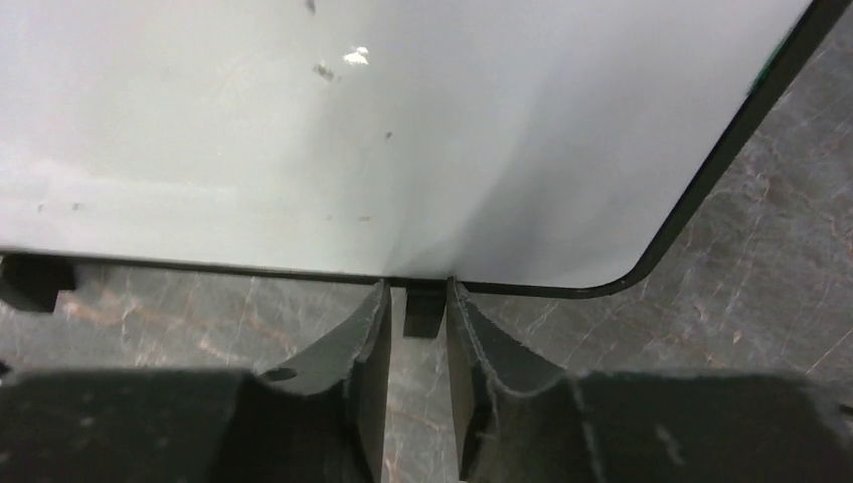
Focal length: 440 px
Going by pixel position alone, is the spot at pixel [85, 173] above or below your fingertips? above
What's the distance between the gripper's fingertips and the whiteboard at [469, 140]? 6 centimeters
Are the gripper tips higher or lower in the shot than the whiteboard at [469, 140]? lower
